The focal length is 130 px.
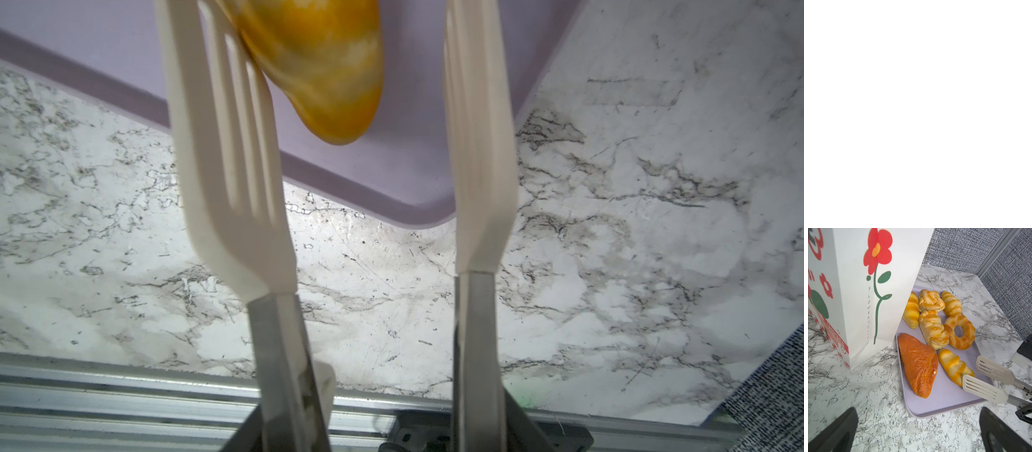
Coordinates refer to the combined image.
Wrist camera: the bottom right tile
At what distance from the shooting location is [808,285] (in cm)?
15.9

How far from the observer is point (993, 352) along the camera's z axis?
45.7 centimetres

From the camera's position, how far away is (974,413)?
308mm

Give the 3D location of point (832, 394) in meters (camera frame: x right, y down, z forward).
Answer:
(-0.155, 0.091, 0.217)

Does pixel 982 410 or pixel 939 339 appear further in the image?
pixel 939 339

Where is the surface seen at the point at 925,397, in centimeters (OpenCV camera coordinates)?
(1.1, 11.3, 26.2)

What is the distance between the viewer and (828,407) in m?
0.207

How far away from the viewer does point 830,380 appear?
0.743ft

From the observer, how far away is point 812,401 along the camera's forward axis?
20.3 centimetres

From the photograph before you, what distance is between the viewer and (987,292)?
0.695 metres

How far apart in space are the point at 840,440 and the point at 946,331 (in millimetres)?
335

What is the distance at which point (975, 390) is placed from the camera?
0.285 meters

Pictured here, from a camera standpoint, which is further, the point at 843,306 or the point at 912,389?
the point at 912,389

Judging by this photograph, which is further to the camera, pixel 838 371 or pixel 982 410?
pixel 838 371

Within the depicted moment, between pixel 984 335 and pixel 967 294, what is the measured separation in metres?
0.220

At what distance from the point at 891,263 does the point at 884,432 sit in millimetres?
250

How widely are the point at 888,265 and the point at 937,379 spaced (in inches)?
10.09
